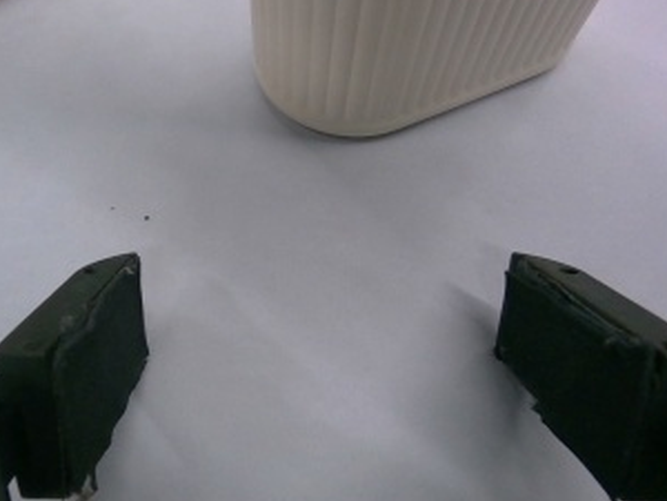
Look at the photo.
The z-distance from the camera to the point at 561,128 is 13.8 centimeters.
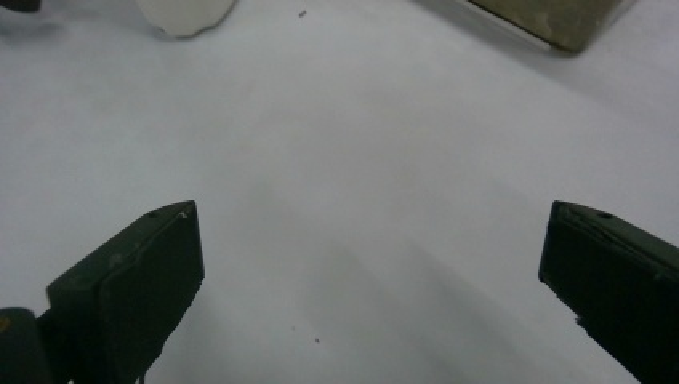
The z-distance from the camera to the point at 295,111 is 16.8 centimeters.
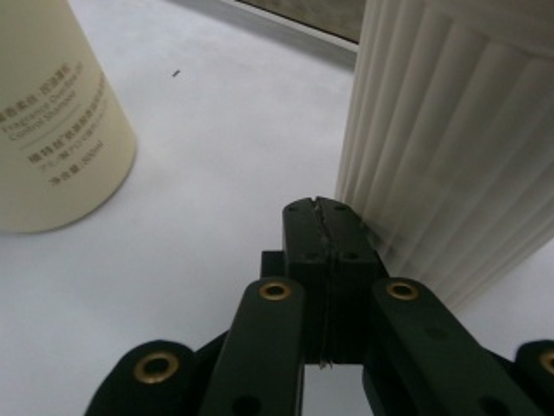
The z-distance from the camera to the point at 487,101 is 6.4 centimeters.
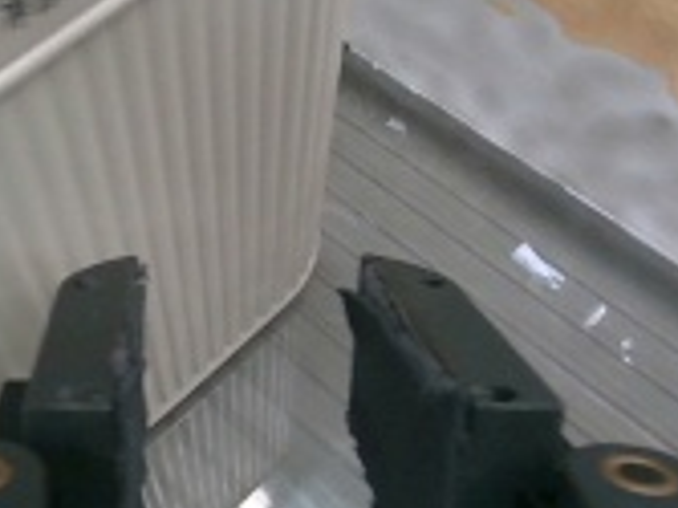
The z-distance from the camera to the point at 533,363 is 20.6 centimeters.
